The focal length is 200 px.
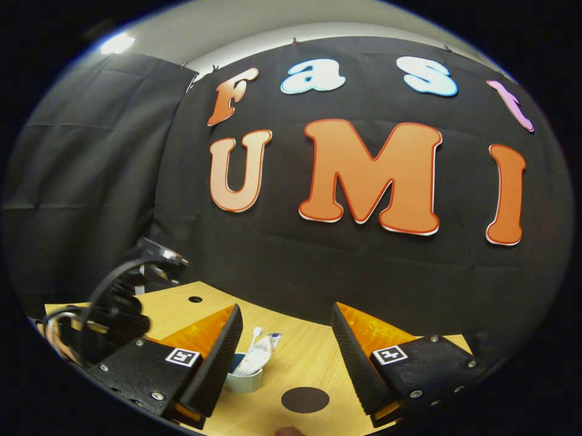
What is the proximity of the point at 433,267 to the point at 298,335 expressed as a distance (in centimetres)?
42.8

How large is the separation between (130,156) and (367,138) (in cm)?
93.3

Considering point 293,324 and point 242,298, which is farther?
point 242,298

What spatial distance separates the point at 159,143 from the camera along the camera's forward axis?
720 millimetres

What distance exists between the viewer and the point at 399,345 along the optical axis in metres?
0.063

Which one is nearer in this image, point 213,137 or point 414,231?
point 414,231

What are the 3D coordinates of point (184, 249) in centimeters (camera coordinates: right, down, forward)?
(-46.7, 15.3, 75.2)

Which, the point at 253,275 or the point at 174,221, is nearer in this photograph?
the point at 253,275

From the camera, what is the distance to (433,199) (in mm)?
349

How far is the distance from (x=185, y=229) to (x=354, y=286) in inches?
27.57

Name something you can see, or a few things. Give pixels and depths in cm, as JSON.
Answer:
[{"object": "desktop", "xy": [312, 357], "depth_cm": 36.9}]

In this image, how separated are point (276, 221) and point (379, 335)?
1.597ft

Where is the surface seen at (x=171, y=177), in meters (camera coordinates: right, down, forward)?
(-0.537, -0.215, 0.743)

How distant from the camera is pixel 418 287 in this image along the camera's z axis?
15.01 inches

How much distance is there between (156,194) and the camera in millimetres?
745

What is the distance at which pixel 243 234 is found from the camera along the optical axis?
2.051 feet

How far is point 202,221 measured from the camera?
28.78 inches

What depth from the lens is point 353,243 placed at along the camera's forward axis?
45.6cm
